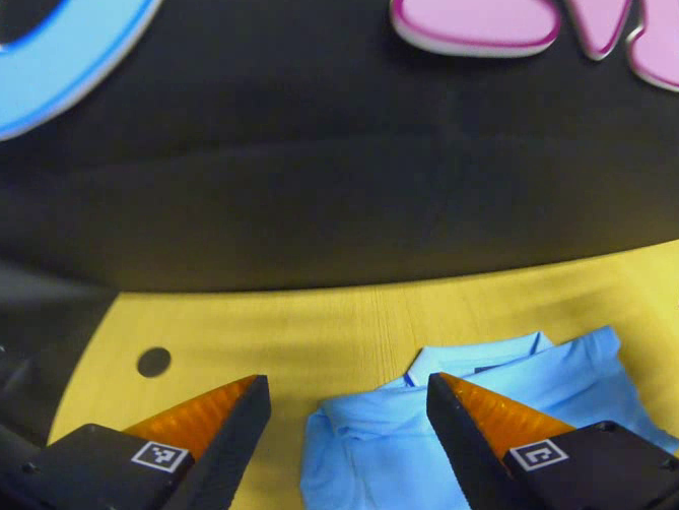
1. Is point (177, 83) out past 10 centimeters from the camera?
yep
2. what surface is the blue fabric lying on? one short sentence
It's lying on a pale yellow, wood-grain tabletop.
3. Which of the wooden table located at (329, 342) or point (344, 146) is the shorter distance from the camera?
Should be point (344, 146).
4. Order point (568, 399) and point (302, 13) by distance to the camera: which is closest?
That's point (302, 13).
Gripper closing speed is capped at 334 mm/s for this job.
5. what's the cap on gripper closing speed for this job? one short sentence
The gripper closing speed is capped at 334 mm/s.
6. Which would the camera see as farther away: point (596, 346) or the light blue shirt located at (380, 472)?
Point (596, 346) is further away.
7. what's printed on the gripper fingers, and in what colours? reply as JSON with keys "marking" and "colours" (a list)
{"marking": "square fiducial-style tag", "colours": ["black", "white"]}
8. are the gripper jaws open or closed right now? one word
Open
